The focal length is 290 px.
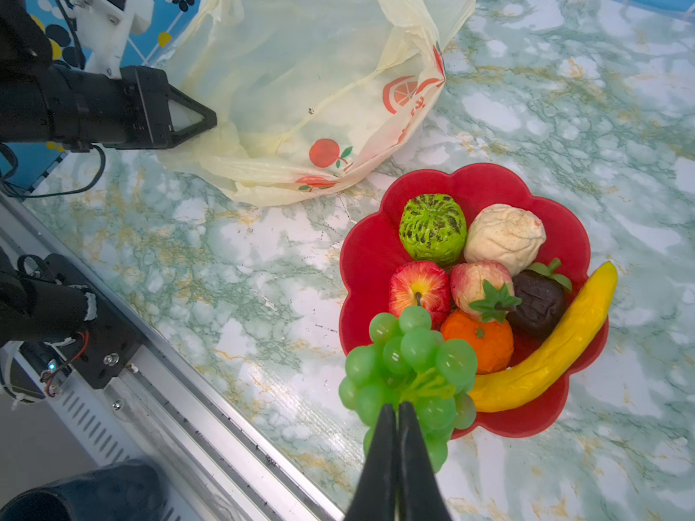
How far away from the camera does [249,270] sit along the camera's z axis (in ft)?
1.281

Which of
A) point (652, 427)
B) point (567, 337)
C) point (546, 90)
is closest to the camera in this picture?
point (567, 337)

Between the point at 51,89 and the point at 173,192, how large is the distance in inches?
7.63

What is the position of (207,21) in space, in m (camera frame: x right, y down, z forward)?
(-0.146, -0.240, 0.332)

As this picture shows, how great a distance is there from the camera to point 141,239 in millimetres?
448

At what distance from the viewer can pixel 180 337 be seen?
0.389 m

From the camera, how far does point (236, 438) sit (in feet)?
1.110

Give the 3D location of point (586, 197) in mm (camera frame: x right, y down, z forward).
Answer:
(278, -69, 301)

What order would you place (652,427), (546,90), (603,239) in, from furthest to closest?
(546,90) → (603,239) → (652,427)

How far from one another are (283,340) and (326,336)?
0.051 meters

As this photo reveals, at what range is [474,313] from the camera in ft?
0.753

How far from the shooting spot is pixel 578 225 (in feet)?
0.823

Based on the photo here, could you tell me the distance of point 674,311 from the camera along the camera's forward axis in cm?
24.9

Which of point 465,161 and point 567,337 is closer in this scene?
point 567,337

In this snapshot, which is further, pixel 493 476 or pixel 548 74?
pixel 548 74

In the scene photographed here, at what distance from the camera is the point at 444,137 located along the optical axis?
1.213ft

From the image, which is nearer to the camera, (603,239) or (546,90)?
(603,239)

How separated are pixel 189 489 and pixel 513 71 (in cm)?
61.2

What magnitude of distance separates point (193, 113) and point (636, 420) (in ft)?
1.792

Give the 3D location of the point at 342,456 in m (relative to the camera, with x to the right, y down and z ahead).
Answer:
(-0.002, 0.186, 0.304)

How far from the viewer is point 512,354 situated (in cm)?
24.2

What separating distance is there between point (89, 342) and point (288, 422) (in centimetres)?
26.7

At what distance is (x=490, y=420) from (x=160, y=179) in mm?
515
